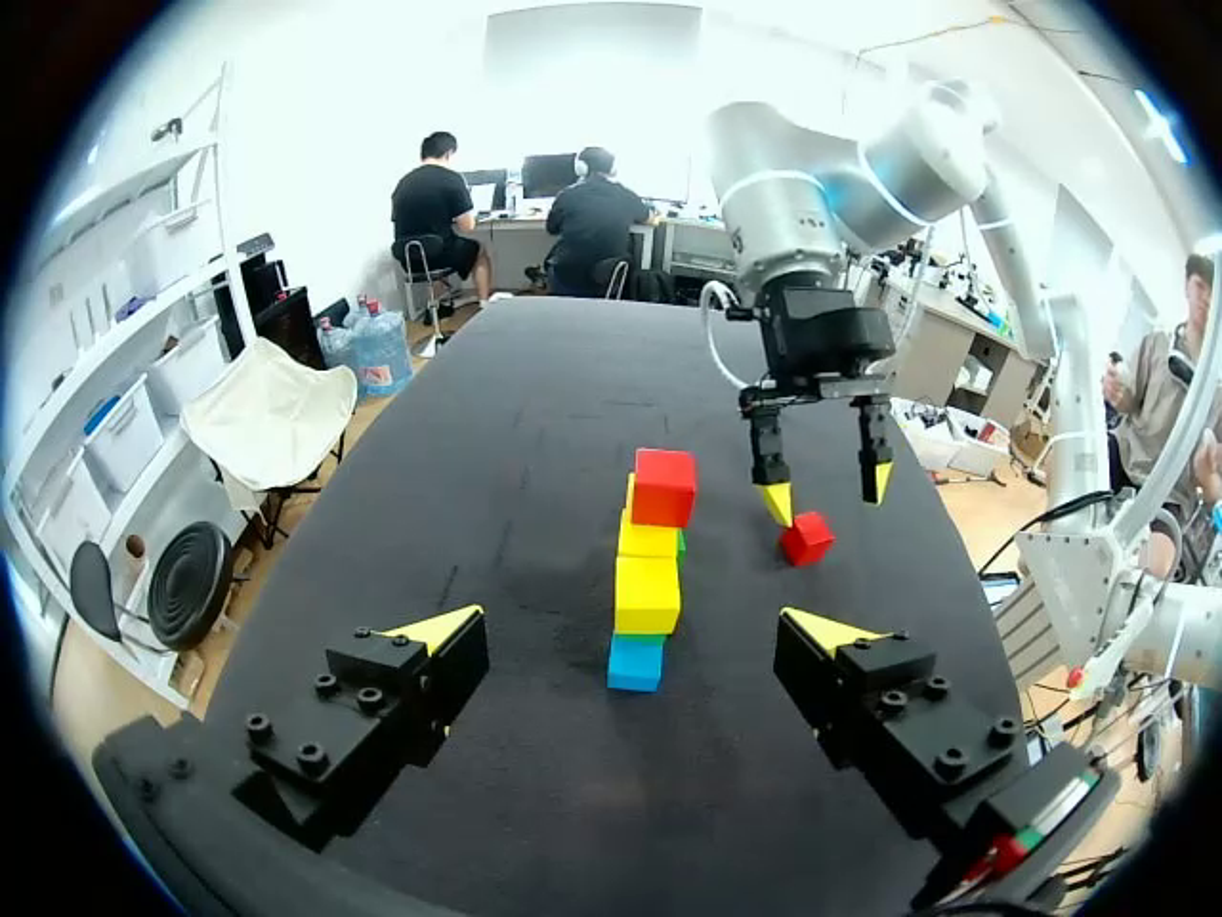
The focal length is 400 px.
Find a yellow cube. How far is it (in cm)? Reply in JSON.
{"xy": [646, 581], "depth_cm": 19.0}
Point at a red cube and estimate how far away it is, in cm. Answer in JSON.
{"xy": [663, 497], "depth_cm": 20.1}
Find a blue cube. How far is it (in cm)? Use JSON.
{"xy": [634, 667], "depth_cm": 21.0}
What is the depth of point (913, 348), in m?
1.519
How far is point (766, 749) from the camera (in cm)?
19.5
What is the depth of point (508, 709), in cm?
20.9
